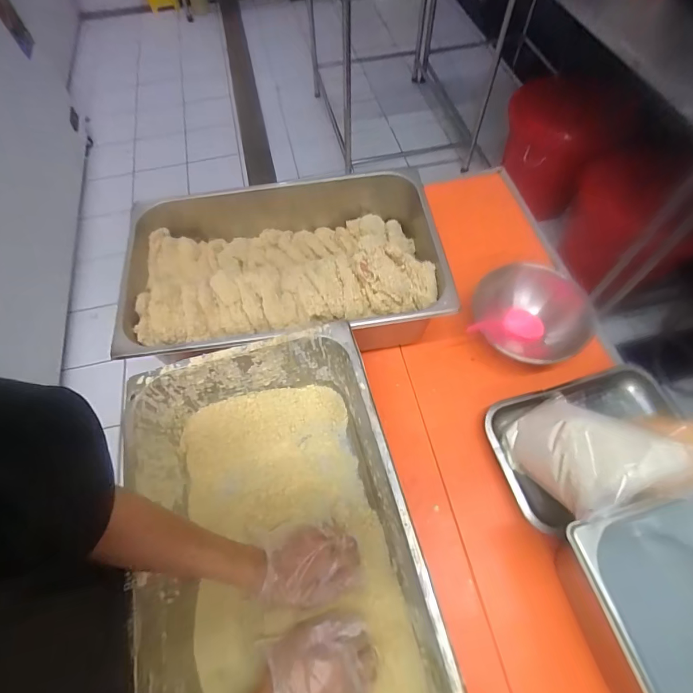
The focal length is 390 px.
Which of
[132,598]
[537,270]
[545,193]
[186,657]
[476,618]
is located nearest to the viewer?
[132,598]

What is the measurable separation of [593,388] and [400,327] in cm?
34.3

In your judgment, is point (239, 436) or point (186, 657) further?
point (239, 436)

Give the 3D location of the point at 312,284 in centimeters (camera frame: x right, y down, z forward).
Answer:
(-5.3, -9.9, 62.7)

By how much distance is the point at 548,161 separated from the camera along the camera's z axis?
1745 mm

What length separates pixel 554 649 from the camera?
506mm

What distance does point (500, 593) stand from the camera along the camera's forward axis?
55.1 centimetres

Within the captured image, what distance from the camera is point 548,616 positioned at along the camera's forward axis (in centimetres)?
52.3

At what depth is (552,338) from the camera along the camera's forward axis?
0.690 m

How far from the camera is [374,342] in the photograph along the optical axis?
2.317ft

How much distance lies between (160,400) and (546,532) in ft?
1.925

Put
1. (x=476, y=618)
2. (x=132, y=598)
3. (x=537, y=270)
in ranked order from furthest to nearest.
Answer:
(x=537, y=270) > (x=476, y=618) > (x=132, y=598)

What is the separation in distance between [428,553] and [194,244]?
26.59 inches

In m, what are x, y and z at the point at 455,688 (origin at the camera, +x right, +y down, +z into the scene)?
(0.105, 0.330, 0.381)

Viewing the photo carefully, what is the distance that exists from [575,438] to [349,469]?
0.324 meters

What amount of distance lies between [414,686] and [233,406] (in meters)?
0.449

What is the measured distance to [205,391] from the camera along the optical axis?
2.032 ft

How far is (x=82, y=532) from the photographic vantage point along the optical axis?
13.75 inches

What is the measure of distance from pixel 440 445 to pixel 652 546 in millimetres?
296

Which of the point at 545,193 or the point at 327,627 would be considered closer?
the point at 327,627

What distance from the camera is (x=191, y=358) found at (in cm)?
56.2

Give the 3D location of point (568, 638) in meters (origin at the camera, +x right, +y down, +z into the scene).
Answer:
(0.285, 0.375, 0.507)

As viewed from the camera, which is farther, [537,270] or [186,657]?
[537,270]
